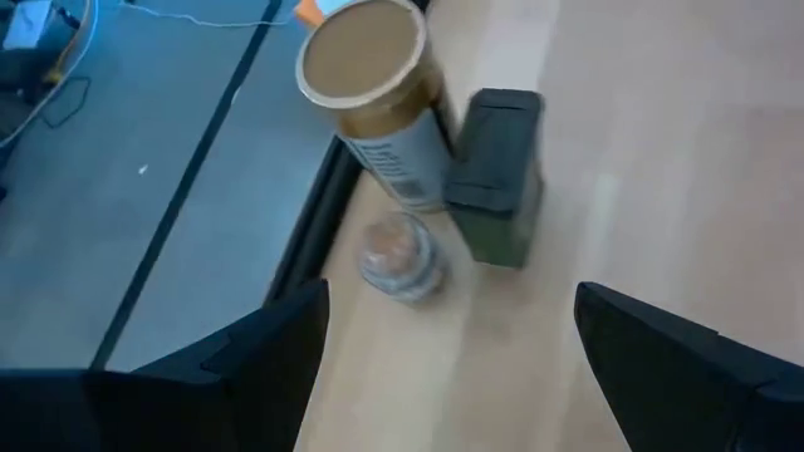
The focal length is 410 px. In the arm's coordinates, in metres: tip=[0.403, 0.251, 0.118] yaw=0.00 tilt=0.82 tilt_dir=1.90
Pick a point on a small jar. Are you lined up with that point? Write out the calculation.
Small jar: pixel (403, 263)
Spot straight below the gripper: (501, 353)
Gap right in the picture ≈ -0.034 m
Gap up in the picture ≈ 0.035 m
Picture right, in the arm's axes = (cos(yaw), sin(yaw)) = (cos(0.00), sin(0.00)) = (1.000, 0.000)
Picture up, in the arm's axes = (-sin(yaw), cos(yaw)) = (0.000, 1.000)
Move = gap right × picture right + gap up × picture up = -0.034 × (1.000, 0.000) + 0.035 × (0.000, 1.000) = (-0.034, 0.035) m
Target = tip + move = (0.403, 0.251) + (-0.034, 0.035) = (0.369, 0.286) m
Distance to move = √((-0.034)² + 0.035²) = 0.049 m
Lined up (within 0.02 m)? 0.049 ≥ 0.02, so no
